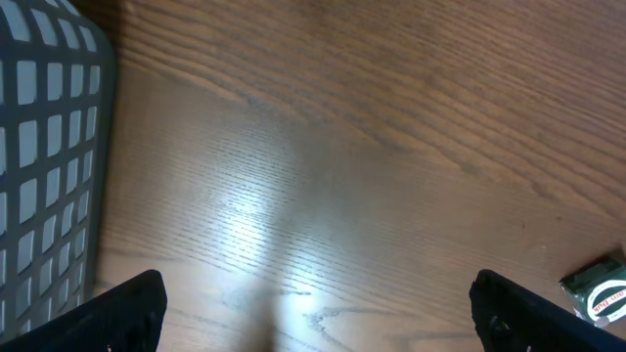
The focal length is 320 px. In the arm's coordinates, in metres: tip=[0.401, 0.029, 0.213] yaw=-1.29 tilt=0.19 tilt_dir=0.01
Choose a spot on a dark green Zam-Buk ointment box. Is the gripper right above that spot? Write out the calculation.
Dark green Zam-Buk ointment box: pixel (594, 286)
Going straight down, the gripper lands at: (303, 150)
Error right in the image ~ 0.316 m
Error up in the image ~ -0.146 m
Image right, in the arm's axes = (cos(yaw), sin(yaw)) = (cos(-1.29), sin(-1.29)) = (0.277, -0.961)
Image up, in the arm's axes = (-sin(yaw), cos(yaw)) = (0.961, 0.277)
Move = error right * image right + error up * image up = 0.316 * (0.277, -0.961) + (-0.146) * (0.961, 0.277) = (-0.053, -0.344) m
Target = tip + move = (0.401, 0.029) + (-0.053, -0.344) = (0.348, -0.315) m
Distance to move = sqrt((-0.053)**2 + (-0.344)**2) = 0.348 m
Lined up (within 0.02 m)? 0.348 >= 0.02, so no
